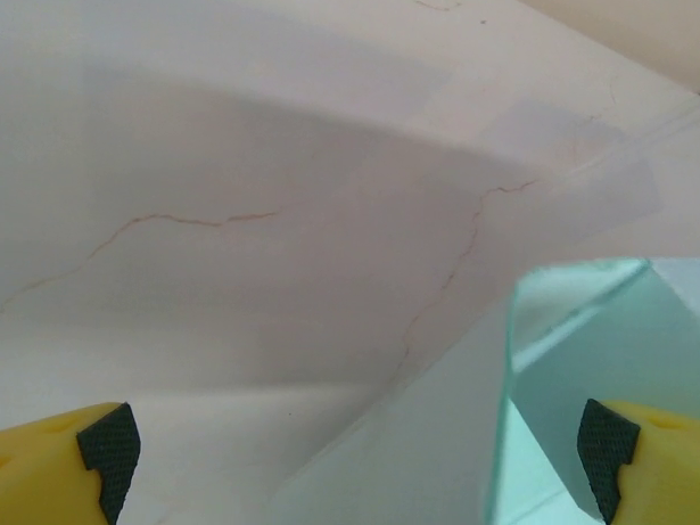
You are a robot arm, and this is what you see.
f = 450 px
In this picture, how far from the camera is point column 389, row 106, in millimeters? Roughly 313 millimeters.
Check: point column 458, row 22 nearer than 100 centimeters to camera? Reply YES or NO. YES
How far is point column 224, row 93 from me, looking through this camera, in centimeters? 25.2 centimeters, roughly.
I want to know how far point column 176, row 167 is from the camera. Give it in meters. It's 0.225 meters away.
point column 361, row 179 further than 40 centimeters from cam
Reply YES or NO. NO
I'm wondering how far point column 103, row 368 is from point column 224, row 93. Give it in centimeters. Just about 15.8 centimeters.
